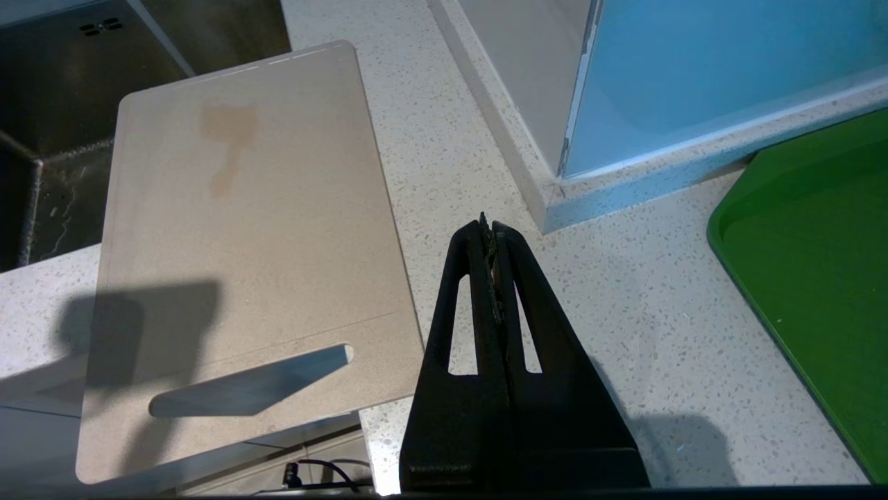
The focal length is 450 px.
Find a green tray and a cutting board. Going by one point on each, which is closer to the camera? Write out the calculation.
Green tray: at (818, 278), depth ≈ 31.4 cm
Cutting board: at (235, 243), depth ≈ 38.2 cm
Compare the depths: 31.4 < 38.2
Closer to the camera: green tray
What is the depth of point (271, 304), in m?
0.353
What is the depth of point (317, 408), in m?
0.312
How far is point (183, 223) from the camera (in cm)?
39.6
